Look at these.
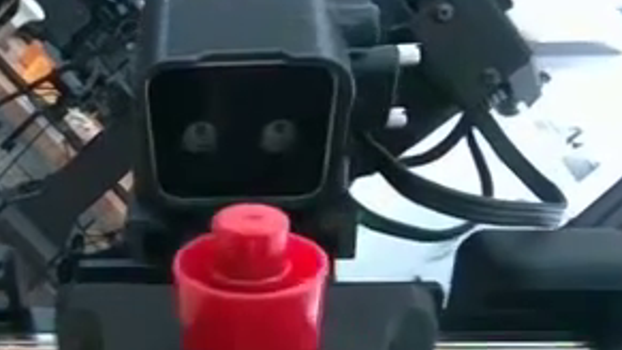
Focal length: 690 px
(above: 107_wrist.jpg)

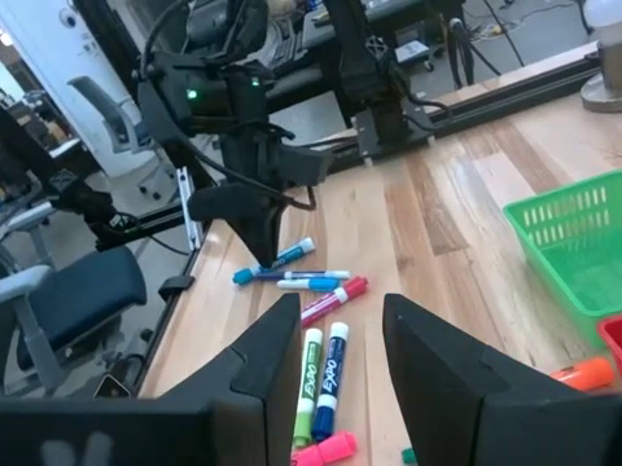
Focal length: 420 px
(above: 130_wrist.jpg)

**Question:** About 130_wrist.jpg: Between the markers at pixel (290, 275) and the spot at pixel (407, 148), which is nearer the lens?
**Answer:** the markers at pixel (290, 275)

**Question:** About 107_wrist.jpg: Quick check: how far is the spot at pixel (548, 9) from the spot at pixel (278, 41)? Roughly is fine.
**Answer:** 4.21 m

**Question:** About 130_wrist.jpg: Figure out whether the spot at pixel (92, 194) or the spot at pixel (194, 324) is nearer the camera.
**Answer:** the spot at pixel (194, 324)

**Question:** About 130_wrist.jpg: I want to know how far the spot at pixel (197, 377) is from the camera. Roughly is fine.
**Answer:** 0.06 m

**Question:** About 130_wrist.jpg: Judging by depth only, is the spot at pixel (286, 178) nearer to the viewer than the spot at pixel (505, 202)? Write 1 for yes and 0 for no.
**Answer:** 1

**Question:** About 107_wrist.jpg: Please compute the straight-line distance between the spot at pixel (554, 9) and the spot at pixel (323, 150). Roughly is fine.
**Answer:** 4.15 m

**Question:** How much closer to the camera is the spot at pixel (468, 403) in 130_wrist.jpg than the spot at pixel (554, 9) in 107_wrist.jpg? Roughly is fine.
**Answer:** 3.97 m

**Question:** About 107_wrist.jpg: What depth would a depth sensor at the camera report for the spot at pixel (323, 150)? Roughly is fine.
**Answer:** 0.17 m

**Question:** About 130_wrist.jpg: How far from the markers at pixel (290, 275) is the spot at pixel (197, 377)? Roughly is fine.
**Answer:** 0.47 m

